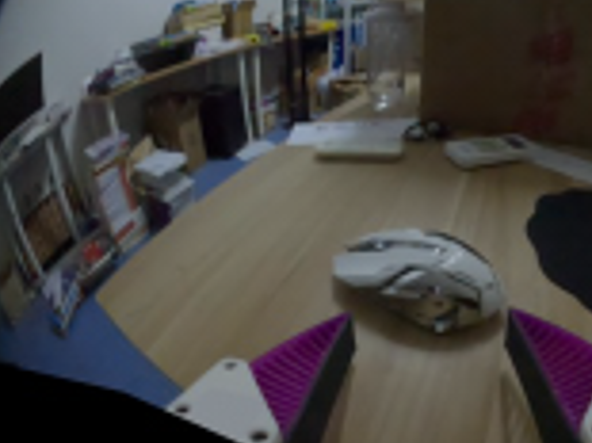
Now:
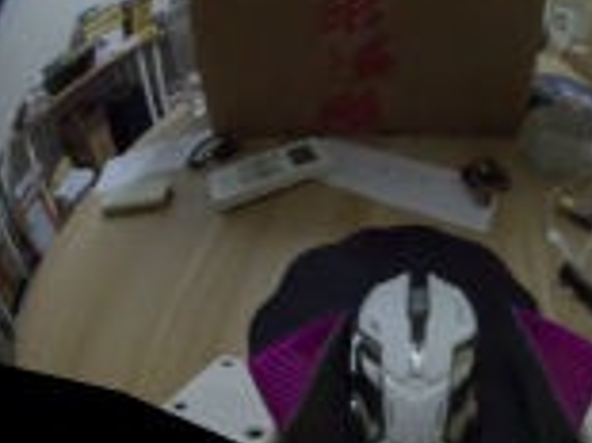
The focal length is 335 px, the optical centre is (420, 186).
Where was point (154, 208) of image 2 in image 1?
[388, 160]
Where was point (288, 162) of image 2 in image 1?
[507, 145]
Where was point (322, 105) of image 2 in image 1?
[518, 113]
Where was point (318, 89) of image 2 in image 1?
[518, 102]
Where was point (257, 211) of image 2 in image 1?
[493, 172]
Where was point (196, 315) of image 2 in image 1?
[477, 223]
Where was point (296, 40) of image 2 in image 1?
[510, 63]
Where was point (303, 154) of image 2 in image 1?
[515, 142]
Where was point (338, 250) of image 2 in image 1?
[562, 196]
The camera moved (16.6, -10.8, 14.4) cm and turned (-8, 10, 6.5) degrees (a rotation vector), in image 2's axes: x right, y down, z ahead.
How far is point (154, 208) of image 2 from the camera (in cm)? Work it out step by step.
Same point in image 1: (388, 160)
Lens distortion: too large to triangulate
Depth by eye ≈ 27.6 cm
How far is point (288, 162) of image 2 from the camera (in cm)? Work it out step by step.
Same point in image 1: (507, 145)
Lens distortion: too large to triangulate
Depth by eye ≈ 32.2 cm
